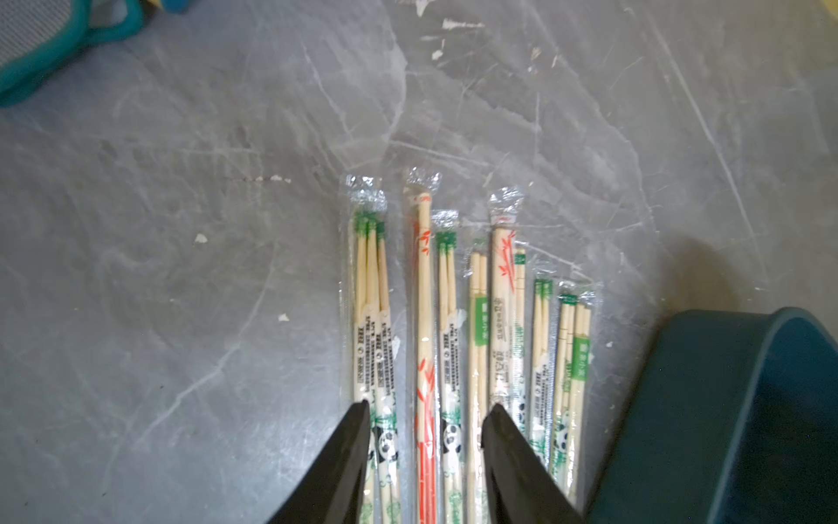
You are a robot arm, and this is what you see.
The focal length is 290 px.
Query: According to the camera on the gripper, do we move up or down to point at the teal storage box at (726, 452)?
Result: down
Query: Is the gripper going to be short of the teal storage box at (726, 452) even after moving 70 mm in the direction it points? (Y/N)
Result: N
Query: What direction, left or right, puts the gripper in line with the teal storage box at (726, 452)?
Result: right
